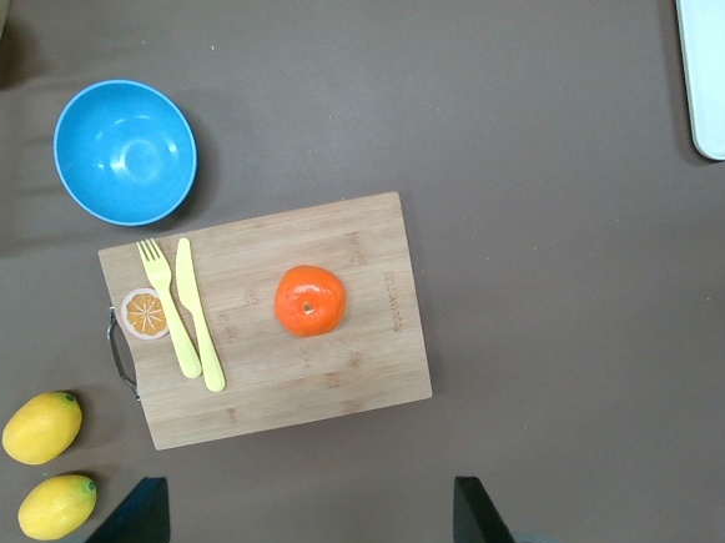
The side of the gripper that the orange located at (311,301) is on is the left.
The end-effector-frame vertical offset from the gripper line to the orange located at (311,301) comes out to 3.8 cm up.
Along the tool axis, the orange located at (311,301) sits beyond the tool tip by 31.7 cm.
